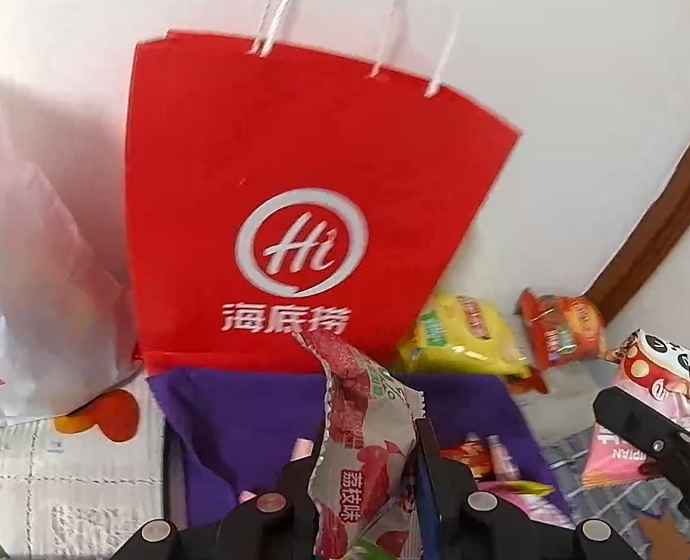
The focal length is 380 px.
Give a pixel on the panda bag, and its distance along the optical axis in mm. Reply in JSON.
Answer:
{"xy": [653, 399], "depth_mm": 120}

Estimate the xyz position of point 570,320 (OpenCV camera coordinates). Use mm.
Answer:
(343, 52, 504)

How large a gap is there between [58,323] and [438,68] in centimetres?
35.1

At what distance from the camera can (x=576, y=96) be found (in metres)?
0.328

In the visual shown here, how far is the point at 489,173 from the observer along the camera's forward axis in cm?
23.0

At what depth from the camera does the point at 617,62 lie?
0.297 meters

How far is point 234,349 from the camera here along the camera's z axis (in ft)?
0.939

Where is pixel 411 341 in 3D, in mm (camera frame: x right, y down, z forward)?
(66, 61, 375)

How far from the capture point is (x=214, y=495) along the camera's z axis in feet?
0.744

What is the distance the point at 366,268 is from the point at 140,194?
0.157 metres

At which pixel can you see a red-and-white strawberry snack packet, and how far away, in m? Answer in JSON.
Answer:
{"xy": [362, 448], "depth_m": 0.091}

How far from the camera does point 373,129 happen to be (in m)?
0.199

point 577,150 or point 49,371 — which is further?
point 577,150

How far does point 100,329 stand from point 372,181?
0.735 feet

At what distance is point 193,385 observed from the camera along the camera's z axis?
27.1cm

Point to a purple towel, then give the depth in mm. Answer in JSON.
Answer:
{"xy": [233, 417], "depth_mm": 284}

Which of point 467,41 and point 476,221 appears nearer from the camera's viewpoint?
point 467,41

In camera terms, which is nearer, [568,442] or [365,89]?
[365,89]

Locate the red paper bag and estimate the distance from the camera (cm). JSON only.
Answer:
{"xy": [307, 201], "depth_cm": 22.1}

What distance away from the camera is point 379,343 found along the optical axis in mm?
321

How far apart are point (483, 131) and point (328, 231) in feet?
0.378
